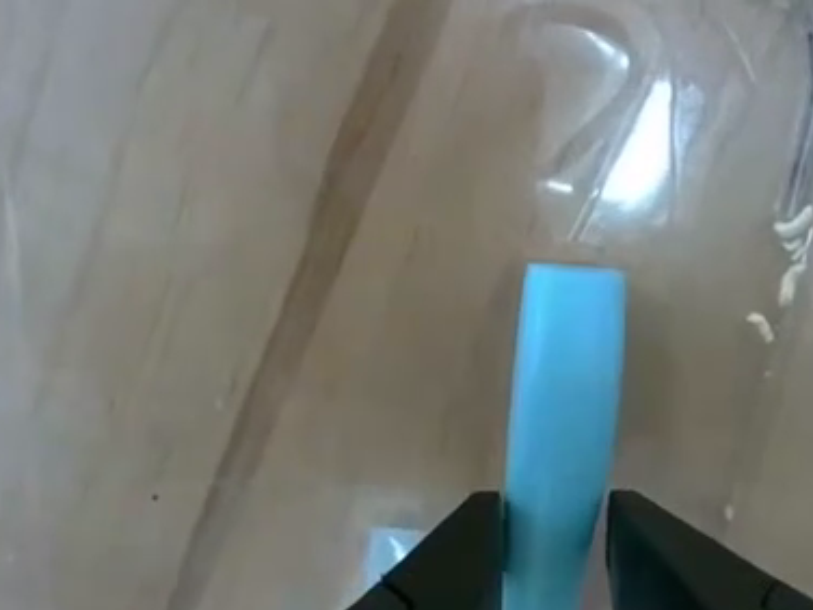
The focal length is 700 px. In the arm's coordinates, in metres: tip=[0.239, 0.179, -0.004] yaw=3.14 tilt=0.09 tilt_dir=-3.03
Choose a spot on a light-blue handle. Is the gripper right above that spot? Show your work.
Light-blue handle: at (567, 370)
Spot straight below the gripper: (559, 518)
Offset right in the picture ≈ 0.000 m
Offset up in the picture ≈ 0.026 m
Picture right, in the arm's axes = (cos(yaw), sin(yaw)) = (cos(3.14), sin(3.14)) = (-1.000, 0.002)
Picture up, in the arm's axes = (-sin(yaw), cos(yaw)) = (-0.002, -1.000)
Move = offset right × picture right + offset up × picture up = 0.000 × (-1.000, 0.002) + 0.026 × (-0.002, -1.000) = (0.000, -0.026) m
Goal = tip + move = (0.239, 0.179) + (0.000, -0.026) = (0.239, 0.153) m
Length of the move = √(0.000² + (-0.026)²) = 0.026 m
Lined up (within 0.02 m)? 0.026 ≥ 0.02, so no
